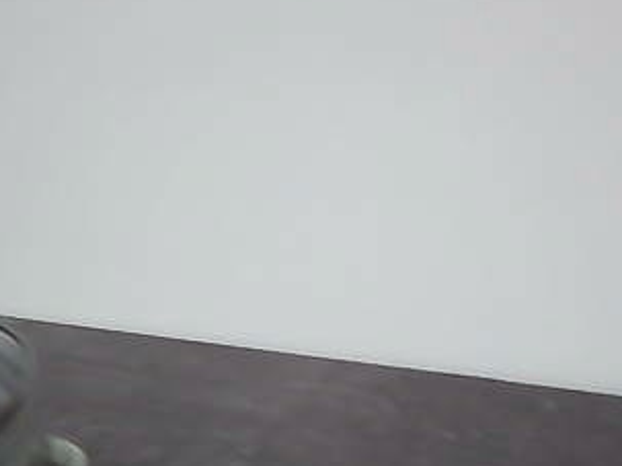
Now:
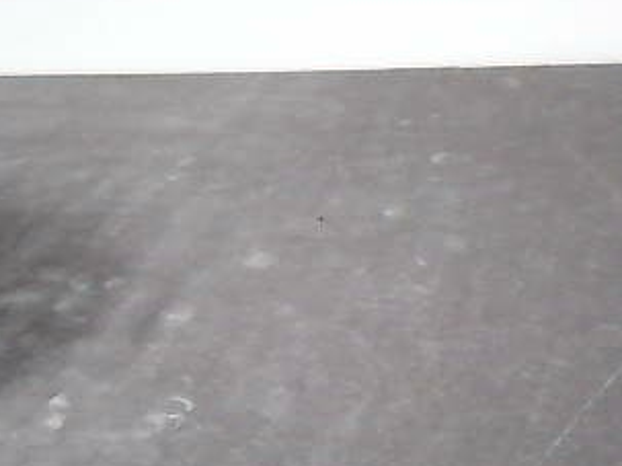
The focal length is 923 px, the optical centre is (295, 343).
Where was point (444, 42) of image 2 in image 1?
[490, 355]
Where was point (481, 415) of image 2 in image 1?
out of view
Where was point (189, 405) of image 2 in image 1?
out of view
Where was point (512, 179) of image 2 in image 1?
out of view
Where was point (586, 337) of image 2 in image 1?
out of view
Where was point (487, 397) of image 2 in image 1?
out of view
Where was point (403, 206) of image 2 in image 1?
out of view
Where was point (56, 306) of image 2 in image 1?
out of view
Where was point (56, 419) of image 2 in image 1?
out of view
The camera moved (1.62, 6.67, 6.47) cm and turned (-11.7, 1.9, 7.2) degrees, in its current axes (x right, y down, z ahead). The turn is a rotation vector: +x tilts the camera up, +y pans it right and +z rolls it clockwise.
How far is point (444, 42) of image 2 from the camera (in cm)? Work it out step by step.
Match in image 1: (490, 355)
Lens distortion: small
Without the rotation = (490, 355) rotated by (11.7, -1.9, -7.2) degrees = (450, 142)
Shift in y = 142 - 42 = 100 px
Pixels from centre = 142 - 343 = -201 px
Depth = (focal length * move down - pixels from centre * move ahead) / shift = (923 * 6.67 - (-201) * 6.47) / 100 = (6156.41 - (-1300.47)) / 100 = 7456.88 / 100 = 74.6 cm
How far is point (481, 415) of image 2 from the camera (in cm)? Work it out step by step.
Match in image 1: out of view, so can't triangulate
Depth by eye ~ 35.2 cm
